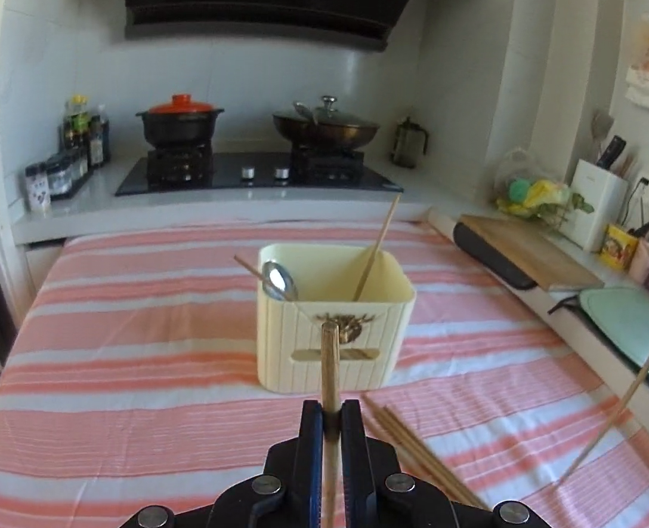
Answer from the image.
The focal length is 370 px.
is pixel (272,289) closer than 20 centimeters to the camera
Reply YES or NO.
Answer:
NO
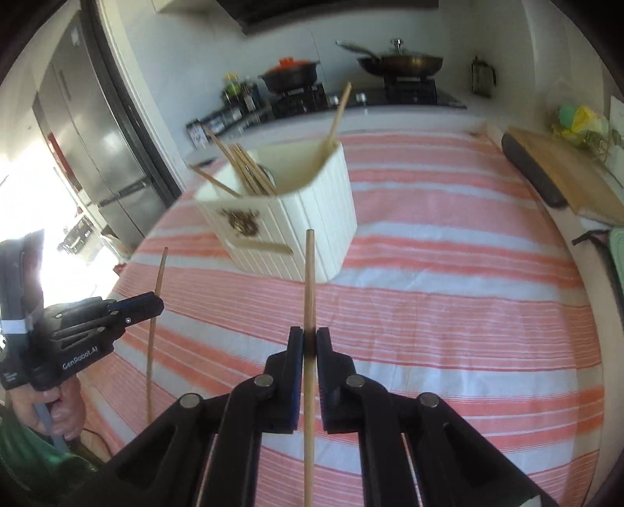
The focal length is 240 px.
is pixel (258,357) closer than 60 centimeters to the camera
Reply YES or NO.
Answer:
YES
